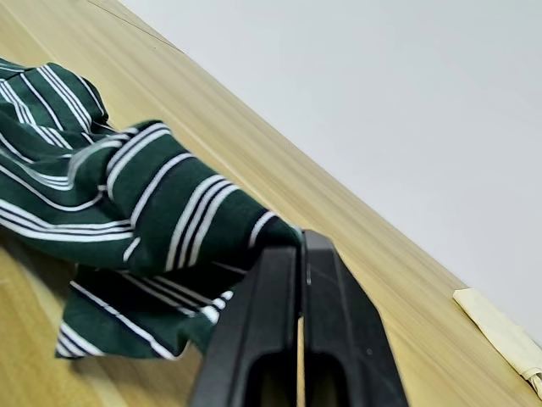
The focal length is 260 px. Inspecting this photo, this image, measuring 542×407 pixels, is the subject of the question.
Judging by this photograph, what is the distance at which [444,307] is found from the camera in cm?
41.9

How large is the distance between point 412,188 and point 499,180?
150 mm

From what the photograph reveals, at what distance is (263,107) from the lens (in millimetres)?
663

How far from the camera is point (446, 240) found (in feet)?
1.812

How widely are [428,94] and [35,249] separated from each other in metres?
0.634

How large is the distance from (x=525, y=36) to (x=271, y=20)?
1.669 feet

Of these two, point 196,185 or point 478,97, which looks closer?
point 196,185

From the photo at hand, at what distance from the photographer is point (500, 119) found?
476 millimetres

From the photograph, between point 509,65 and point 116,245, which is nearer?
point 116,245

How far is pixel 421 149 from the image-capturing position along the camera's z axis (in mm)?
538

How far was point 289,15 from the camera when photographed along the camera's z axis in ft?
1.967

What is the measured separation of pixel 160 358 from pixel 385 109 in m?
0.600

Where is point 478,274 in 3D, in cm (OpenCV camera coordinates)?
(42.7, 12.0, 53.8)

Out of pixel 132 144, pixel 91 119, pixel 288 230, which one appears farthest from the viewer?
pixel 91 119

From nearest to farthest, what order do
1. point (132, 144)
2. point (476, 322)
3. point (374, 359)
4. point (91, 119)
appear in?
1. point (374, 359)
2. point (132, 144)
3. point (91, 119)
4. point (476, 322)

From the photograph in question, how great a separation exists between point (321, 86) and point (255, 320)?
640 mm

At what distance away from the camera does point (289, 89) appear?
631mm

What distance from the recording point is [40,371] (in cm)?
11.4

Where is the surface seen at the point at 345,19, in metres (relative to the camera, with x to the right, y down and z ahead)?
(0.152, -0.421, 0.549)

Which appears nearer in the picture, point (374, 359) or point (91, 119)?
point (374, 359)

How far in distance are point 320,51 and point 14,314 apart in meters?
0.668

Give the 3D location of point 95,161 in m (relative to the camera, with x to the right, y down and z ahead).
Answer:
(-0.090, -0.028, 0.129)

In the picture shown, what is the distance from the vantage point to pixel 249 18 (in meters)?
0.639
